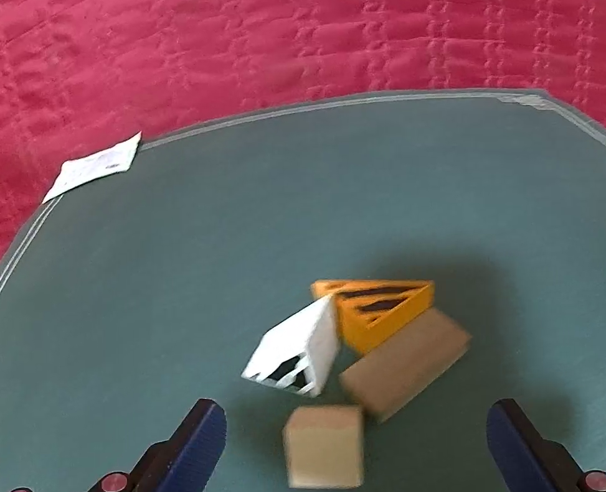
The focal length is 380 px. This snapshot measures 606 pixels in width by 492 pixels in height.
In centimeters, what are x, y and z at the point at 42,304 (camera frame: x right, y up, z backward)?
(-22.8, -4.0, -27.4)

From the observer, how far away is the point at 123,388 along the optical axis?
193mm

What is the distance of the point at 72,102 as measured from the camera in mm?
510

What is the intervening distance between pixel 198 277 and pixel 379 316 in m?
0.141

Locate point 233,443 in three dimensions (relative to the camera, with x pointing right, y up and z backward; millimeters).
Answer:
(-35, -89, -158)

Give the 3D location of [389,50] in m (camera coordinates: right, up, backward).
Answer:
(0.120, 0.304, -0.525)

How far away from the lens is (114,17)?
453 mm

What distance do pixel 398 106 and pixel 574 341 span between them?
0.388m

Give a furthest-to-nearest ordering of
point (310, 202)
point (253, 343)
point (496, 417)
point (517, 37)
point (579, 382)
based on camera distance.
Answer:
point (517, 37) → point (310, 202) → point (253, 343) → point (579, 382) → point (496, 417)

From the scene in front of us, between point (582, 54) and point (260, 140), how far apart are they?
0.601m

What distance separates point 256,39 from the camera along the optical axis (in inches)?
19.86

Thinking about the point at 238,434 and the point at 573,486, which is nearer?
the point at 573,486

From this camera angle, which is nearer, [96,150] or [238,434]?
[238,434]

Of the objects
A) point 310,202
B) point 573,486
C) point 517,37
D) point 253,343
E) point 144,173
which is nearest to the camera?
point 573,486

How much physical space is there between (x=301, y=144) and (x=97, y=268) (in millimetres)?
239

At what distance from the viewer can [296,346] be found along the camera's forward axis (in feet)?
0.498

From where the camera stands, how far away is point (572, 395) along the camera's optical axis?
0.140 meters

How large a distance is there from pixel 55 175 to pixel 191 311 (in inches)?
20.57

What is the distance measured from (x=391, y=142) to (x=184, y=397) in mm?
310

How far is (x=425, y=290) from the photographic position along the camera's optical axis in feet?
0.575

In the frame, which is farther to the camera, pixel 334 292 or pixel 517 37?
pixel 517 37

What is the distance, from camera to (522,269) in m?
0.211

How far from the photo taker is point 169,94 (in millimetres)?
530
